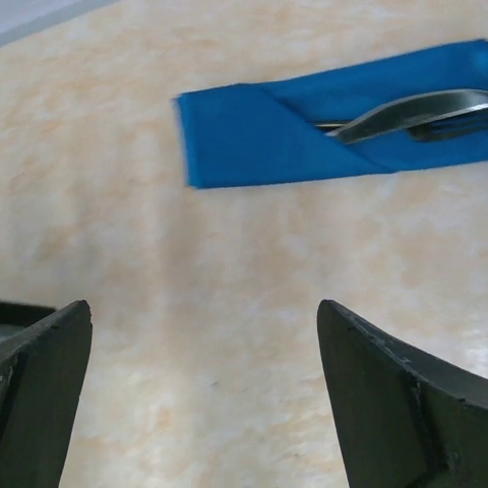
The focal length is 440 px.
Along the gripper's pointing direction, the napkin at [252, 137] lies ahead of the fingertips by 9 inches.
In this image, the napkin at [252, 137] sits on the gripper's right.
